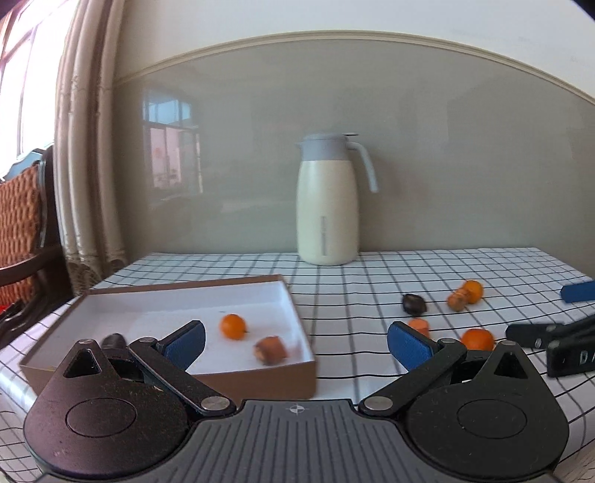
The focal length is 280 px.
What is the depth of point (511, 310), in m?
0.334
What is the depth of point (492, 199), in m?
0.601
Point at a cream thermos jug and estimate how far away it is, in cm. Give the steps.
Location: (326, 201)
Edges: (337, 133), (337, 264)
Span in pixels = 264 - 133 = 131 px
Real span ≈ 26.7 cm
Depth = focal length × real span / span in pixels = 280 × 26.7 / 131 = 57.1 cm
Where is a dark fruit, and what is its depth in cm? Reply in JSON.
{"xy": [113, 341], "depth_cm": 26.4}
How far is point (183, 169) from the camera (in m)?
0.660
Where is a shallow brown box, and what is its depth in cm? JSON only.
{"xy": [238, 375], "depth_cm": 20.9}
